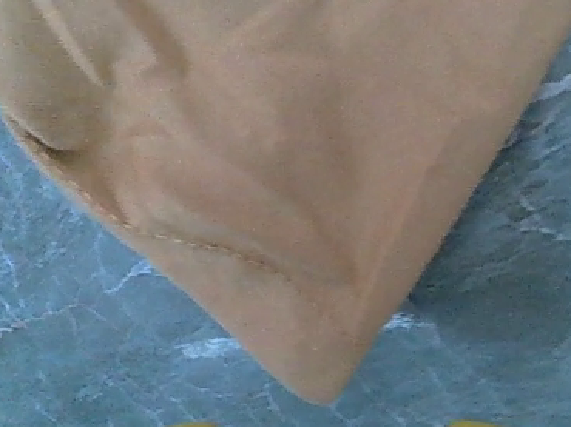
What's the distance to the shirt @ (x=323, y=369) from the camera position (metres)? 0.116
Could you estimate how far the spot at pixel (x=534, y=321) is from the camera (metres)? 0.107
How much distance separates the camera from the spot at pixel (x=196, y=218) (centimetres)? 10.9
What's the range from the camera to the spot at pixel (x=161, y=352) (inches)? 5.2
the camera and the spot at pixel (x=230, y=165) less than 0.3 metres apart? yes
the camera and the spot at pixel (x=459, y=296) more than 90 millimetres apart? yes
